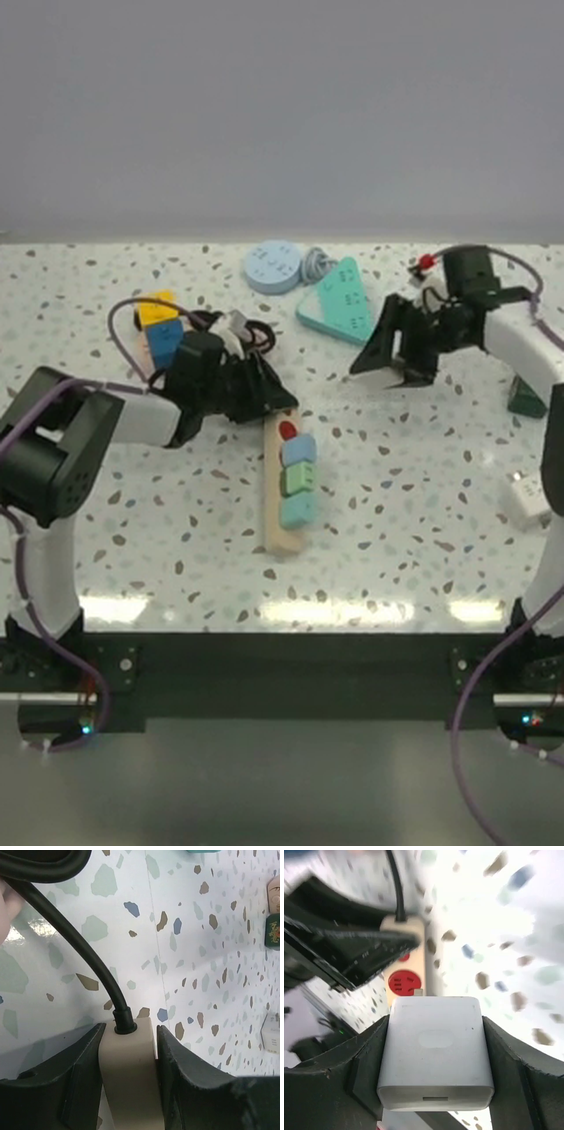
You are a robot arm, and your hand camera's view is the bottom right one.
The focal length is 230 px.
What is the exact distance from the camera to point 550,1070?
2.57 inches

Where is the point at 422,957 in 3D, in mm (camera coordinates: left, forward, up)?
(2, 244, 34)

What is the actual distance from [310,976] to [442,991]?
150mm

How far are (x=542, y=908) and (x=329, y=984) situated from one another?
20.6 centimetres

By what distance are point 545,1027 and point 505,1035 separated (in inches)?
4.68

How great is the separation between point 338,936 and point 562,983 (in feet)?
0.627

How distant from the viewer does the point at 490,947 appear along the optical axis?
0.671ft

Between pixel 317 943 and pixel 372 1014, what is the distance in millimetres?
277

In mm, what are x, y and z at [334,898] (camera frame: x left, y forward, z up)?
(90, 238, 93)

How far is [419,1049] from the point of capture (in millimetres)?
113

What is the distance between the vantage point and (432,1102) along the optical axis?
0.109m

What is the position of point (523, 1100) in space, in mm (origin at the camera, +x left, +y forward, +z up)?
(-31, 69, -35)

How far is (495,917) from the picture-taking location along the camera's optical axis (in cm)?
18.9

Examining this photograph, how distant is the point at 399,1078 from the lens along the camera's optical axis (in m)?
0.104

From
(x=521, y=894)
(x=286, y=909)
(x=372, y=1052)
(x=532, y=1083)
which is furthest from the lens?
(x=286, y=909)

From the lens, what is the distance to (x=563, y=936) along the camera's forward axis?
15.7 cm

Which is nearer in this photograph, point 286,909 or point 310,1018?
point 286,909

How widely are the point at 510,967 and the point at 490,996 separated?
0.042 m

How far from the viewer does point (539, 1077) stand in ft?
0.204

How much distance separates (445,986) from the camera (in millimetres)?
274

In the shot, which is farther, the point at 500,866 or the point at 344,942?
the point at 344,942

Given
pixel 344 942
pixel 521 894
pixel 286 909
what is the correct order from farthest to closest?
pixel 344 942
pixel 286 909
pixel 521 894
